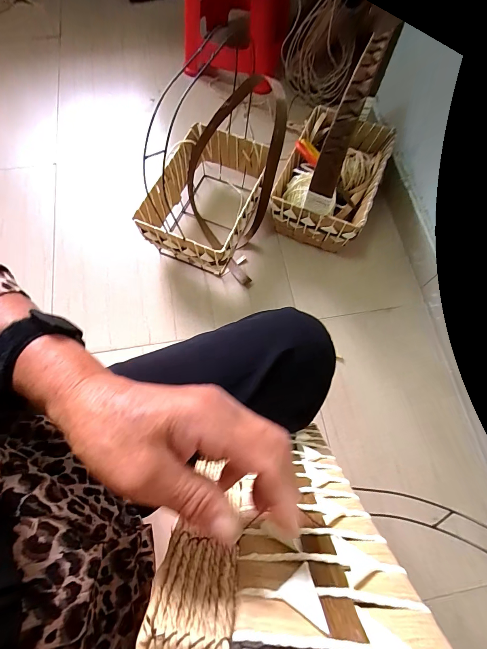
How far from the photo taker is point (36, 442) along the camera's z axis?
29.8cm

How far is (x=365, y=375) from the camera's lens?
775mm

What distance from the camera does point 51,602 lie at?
0.192m

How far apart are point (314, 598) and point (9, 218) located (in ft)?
4.046

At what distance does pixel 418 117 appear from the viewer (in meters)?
0.751

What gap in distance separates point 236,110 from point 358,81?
2.298 feet

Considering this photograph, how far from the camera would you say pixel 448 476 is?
69.9 centimetres

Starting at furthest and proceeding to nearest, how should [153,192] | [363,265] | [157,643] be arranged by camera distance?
1. [363,265]
2. [153,192]
3. [157,643]

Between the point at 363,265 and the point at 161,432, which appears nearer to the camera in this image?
the point at 161,432

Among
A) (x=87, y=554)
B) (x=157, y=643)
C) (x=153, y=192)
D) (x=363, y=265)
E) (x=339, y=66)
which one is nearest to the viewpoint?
(x=157, y=643)

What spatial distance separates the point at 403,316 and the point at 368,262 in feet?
0.593

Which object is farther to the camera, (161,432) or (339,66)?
(339,66)

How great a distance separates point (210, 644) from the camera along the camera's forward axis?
0.153m

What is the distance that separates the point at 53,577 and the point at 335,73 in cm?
136.9

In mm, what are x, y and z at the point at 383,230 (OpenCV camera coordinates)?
(394, -263, 898)

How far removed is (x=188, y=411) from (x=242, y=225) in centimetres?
66.2

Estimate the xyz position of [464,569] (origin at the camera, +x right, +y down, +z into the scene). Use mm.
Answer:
(442, 491, 639)

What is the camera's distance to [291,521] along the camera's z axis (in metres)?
0.166

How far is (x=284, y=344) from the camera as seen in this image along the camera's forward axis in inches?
13.31

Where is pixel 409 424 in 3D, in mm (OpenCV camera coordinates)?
(389, 234, 747)

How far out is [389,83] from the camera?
0.844 meters

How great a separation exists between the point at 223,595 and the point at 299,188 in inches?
30.76

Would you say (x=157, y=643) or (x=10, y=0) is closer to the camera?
(x=157, y=643)
